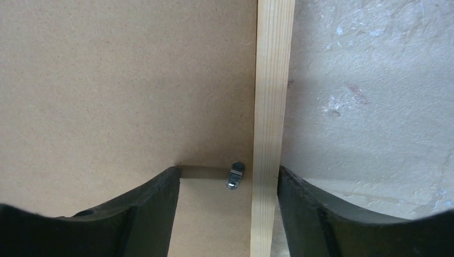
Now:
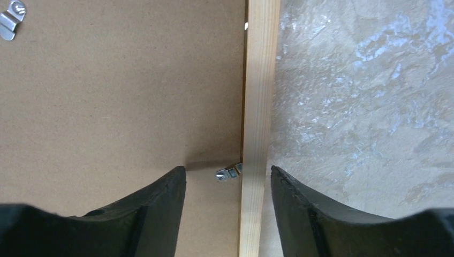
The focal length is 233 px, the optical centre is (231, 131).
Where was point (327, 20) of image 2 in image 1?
out of view
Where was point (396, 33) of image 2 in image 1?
out of view
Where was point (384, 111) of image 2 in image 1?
out of view
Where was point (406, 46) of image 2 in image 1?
out of view
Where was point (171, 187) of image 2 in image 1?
on the gripper
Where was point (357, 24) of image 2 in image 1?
out of view
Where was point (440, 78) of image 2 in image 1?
out of view
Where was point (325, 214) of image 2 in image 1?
on the gripper
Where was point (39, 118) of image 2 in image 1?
out of view
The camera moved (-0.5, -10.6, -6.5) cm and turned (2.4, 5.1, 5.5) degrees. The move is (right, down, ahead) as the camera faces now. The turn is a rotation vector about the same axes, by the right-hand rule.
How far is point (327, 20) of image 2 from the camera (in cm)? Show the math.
Same point in image 1: out of view, so can't triangulate
Depth by eye ≈ 12.5 cm
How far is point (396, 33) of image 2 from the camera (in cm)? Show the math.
Same point in image 1: out of view, so can't triangulate
Depth by eye ≈ 12.6 cm
